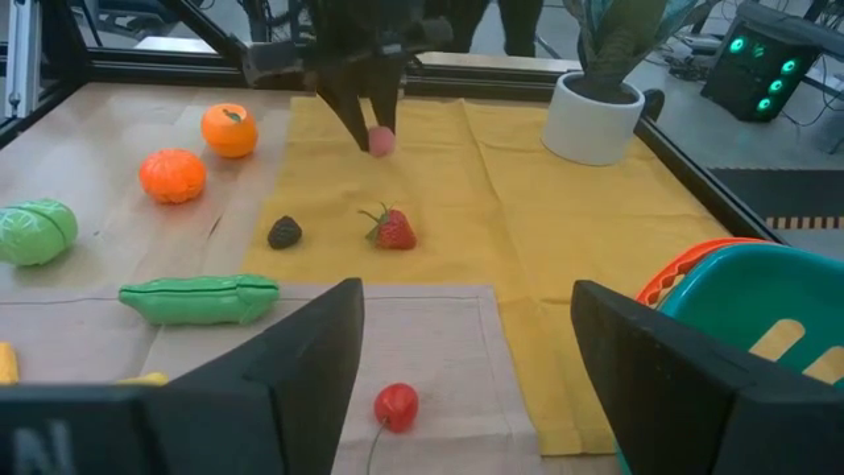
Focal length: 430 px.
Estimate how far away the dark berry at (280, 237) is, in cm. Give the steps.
True size ≈ 2.6 cm
Endpoints: (271, 247), (295, 223)
Size in the image = sqrt((295 - 271)^2 + (247 - 223)^2) = 34 px
Distance from the camera = focal length * true size / size in the image = 430 * 2.6 / 34 = 32.9 cm
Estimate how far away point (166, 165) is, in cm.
36.1
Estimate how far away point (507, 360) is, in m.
0.286
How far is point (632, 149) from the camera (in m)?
0.531
